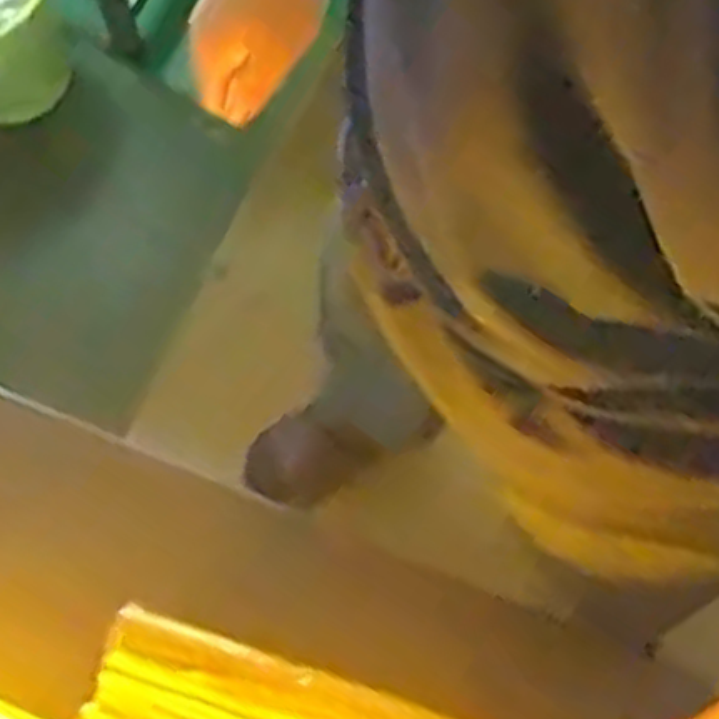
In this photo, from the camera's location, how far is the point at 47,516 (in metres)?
1.38

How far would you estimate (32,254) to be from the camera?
1816mm

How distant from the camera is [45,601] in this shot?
134.7 cm

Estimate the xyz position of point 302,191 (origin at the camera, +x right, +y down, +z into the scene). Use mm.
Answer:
(-77, -230, 1578)

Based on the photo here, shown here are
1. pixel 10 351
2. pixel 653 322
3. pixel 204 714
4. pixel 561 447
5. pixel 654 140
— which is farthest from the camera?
pixel 10 351

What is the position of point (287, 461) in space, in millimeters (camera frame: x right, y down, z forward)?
(-85, 122, 1337)

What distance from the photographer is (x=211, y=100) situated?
691 mm

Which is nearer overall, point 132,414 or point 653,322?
point 653,322

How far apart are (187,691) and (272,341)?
32.10 inches

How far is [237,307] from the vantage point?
153.6 cm

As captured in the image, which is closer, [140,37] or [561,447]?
[561,447]

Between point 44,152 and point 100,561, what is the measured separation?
0.77 metres

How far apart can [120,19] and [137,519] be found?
0.88m

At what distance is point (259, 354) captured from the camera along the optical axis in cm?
150.2

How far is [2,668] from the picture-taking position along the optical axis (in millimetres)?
1292

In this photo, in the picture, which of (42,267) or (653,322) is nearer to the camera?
(653,322)

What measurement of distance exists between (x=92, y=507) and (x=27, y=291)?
0.52 m

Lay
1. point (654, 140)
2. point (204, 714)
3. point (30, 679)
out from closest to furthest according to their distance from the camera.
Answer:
point (654, 140) < point (204, 714) < point (30, 679)

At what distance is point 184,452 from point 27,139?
701 mm

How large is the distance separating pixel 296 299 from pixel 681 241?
4.106 feet

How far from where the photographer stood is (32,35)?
1.86 meters

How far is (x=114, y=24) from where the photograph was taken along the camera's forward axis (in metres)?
1.88

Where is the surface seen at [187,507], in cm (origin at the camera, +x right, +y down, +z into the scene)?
(-21.7, 19.0, 143.5)
